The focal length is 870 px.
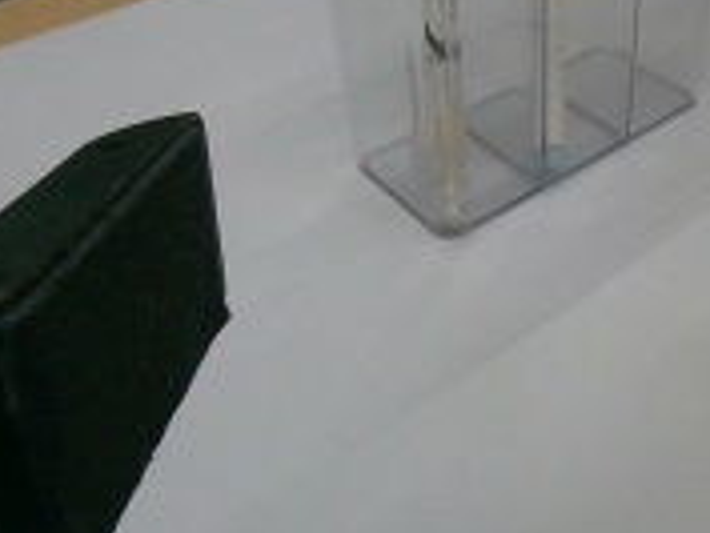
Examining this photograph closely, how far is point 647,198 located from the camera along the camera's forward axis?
0.293 meters

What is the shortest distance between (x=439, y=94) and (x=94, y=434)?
19.1 centimetres

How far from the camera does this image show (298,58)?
0.397 m

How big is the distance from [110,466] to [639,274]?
215 millimetres

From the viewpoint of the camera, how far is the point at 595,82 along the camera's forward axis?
11.18 inches

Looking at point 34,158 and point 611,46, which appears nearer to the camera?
point 611,46

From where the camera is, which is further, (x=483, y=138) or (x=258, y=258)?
(x=258, y=258)

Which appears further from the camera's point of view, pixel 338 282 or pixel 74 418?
pixel 338 282

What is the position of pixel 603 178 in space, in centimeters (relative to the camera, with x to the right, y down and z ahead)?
(9.0, -3.2, 30.3)

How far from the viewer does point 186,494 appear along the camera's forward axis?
9.28 inches

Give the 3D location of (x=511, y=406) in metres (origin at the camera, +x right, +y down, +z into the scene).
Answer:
(0.043, 0.038, 0.238)

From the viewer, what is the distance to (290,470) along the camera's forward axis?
236 millimetres

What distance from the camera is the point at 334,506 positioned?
0.225 metres

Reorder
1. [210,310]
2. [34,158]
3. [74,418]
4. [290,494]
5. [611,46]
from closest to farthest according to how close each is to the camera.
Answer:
[74,418] < [210,310] < [290,494] < [611,46] < [34,158]

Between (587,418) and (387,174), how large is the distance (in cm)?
11.8

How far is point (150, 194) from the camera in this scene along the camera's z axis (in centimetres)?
8.7

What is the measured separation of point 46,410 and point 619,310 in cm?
21.1

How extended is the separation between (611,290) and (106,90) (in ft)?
0.799

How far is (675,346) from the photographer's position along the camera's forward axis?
0.798 feet

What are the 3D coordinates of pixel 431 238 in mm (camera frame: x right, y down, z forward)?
(26, -10, 294)

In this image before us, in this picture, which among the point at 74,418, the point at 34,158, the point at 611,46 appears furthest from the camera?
the point at 34,158

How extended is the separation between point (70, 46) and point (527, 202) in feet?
0.817

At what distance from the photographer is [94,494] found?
8.1 centimetres
